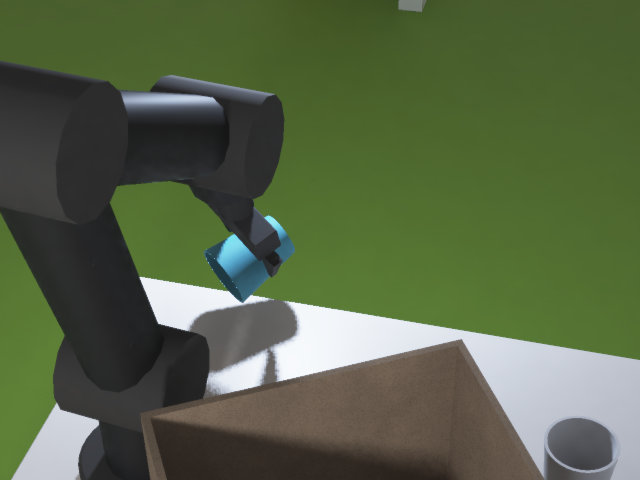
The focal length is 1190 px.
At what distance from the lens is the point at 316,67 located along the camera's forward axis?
3.140 metres

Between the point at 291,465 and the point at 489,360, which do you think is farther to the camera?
the point at 489,360

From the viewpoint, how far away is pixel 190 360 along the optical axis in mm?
1143

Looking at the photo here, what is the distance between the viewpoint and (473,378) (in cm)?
106.5

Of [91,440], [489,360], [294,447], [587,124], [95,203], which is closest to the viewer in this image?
[95,203]

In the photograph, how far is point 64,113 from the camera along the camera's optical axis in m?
0.825

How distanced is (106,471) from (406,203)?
1543 millimetres

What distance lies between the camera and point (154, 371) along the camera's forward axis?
110.4cm

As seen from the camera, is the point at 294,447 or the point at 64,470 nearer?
the point at 294,447

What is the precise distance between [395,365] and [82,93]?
40.3 centimetres

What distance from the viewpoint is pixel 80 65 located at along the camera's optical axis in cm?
316.3

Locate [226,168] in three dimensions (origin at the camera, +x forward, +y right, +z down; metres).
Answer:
(1.161, -0.091, -0.070)

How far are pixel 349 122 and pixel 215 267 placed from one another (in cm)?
153.0

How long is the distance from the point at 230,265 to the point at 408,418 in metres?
0.345

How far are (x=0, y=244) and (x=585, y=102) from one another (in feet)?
4.806

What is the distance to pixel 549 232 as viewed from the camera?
2582mm

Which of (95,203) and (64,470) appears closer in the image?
(95,203)

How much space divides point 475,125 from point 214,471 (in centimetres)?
194.7

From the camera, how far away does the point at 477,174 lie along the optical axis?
275.4 cm

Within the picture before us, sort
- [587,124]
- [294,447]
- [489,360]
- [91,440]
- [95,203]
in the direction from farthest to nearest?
[587,124]
[489,360]
[91,440]
[294,447]
[95,203]

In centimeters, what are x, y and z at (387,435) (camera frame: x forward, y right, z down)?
(113.7, 6.5, 18.7)

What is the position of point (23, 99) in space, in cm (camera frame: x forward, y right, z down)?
(83.6, -20.8, -9.9)

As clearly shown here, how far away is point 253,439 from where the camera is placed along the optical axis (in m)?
1.083
